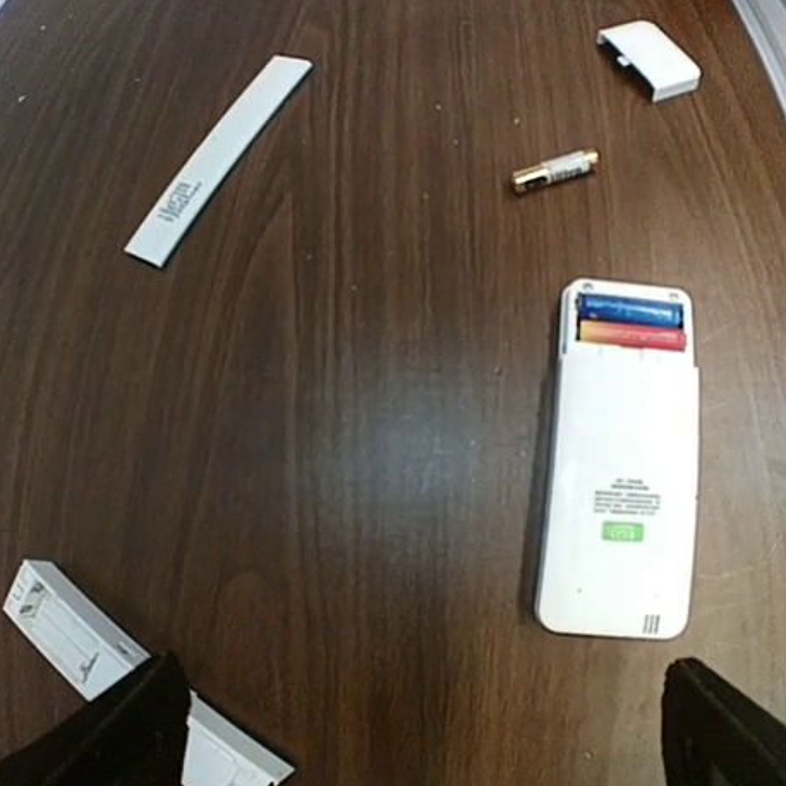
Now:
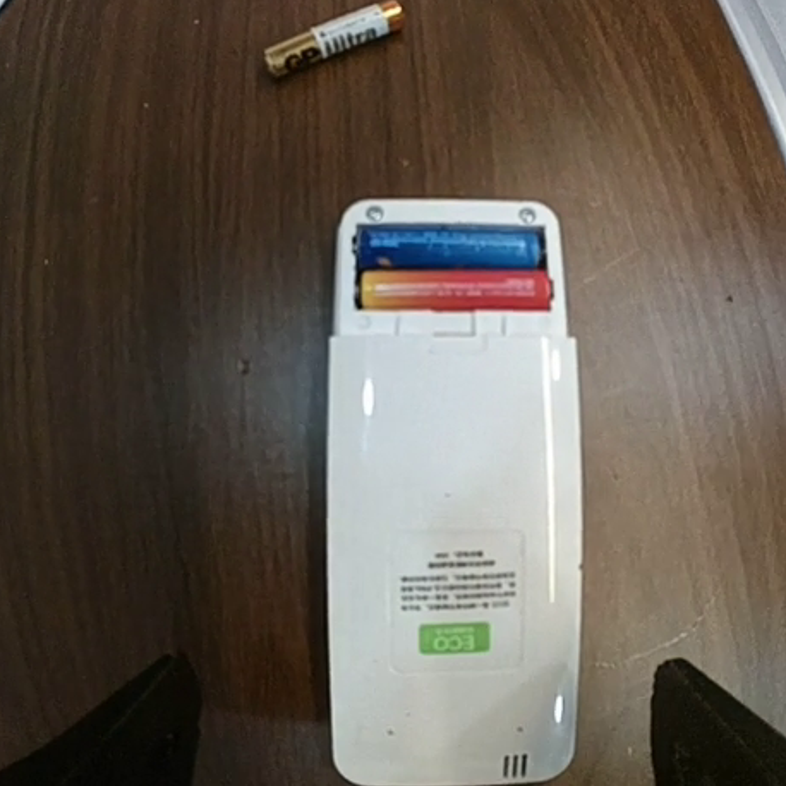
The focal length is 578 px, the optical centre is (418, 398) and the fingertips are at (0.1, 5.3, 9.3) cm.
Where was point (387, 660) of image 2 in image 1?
[582, 542]
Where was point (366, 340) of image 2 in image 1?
[581, 358]
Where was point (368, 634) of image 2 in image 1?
[571, 524]
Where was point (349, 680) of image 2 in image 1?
[557, 553]
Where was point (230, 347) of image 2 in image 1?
[490, 358]
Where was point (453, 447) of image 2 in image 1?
[628, 421]
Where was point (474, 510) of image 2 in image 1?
[638, 458]
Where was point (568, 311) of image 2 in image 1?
[695, 353]
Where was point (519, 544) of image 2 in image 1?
[663, 481]
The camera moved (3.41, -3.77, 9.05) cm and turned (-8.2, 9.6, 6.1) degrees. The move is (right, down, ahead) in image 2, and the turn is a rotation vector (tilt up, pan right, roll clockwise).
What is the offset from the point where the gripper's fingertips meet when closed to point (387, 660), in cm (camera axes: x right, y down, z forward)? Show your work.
Same point in image 1: (582, 542)
Lens distortion: large, but it has little effect on this depth
With the camera's turn undone = (582, 542) rotated by (8.2, -9.6, -6.1) degrees = (488, 441)
Disparity in y = 441 - 660 = -219 px
Pixels from centre = 441 - 398 = 43 px
Depth = (focal length × move down - pixels from centre × move ahead) / disparity = (578 × (-3.77) - 43 × 9.05) / (-219) = (-2179.06 - 389.15) / (-219) = -2568.21 / (-219) = 11.7 cm
Right of the camera ≈ -0.7 cm
Down from the camera ≈ 5.7 cm
From the fingertips = (right, down, depth) - fingertips = (-0.7, 5.7, 11.7) - (0.1, 5.3, 9.3) = (-0.8, 0.4, 2.4) cm
Is that point where the fingertips would close? no
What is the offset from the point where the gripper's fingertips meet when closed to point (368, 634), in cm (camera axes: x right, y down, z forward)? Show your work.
Same point in image 1: (571, 524)
Lens distortion: small
With the camera's turn undone = (571, 524) rotated by (8.2, -9.6, -6.1) degrees = (477, 426)
Disparity in y = 426 - 634 = -208 px
Pixels from centre = 426 - 398 = 28 px
Depth = (focal length × move down - pixels from centre × move ahead) / disparity = (578 × (-3.77) - 28 × 9.05) / (-208) = (-2179.06 - 253.4) / (-208) = -2432.46 / (-208) = 11.7 cm
Right of the camera ≈ -1.1 cm
Down from the camera ≈ 5.1 cm
From the fingertips = (right, down, depth) - fingertips = (-1.1, 5.1, 11.7) - (0.1, 5.3, 9.3) = (-1.2, -0.2, 2.4) cm
Is that point where the fingertips would close? no
